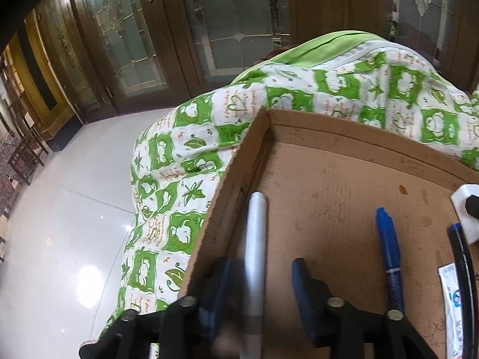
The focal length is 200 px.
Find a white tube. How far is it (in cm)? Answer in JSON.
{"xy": [257, 214], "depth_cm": 14.1}
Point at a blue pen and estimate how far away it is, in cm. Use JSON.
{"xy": [385, 227], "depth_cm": 12.8}
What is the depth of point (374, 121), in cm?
17.0
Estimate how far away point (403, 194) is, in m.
0.15
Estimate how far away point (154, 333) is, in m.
0.06
